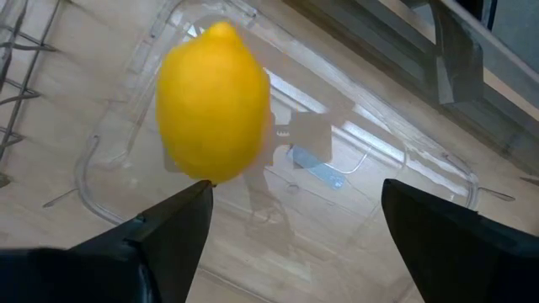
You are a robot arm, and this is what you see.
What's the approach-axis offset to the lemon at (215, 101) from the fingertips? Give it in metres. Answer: Only counting the approach direction, the lemon at (215, 101) is forward of the fingertip plane by 0.014 meters.
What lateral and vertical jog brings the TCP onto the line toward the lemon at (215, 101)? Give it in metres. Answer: To face the lemon at (215, 101) head-on, the hand should translate 0.033 meters left and 0.036 meters up.
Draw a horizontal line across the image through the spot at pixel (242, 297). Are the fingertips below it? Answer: No.
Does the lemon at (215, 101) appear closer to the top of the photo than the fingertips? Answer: Yes.
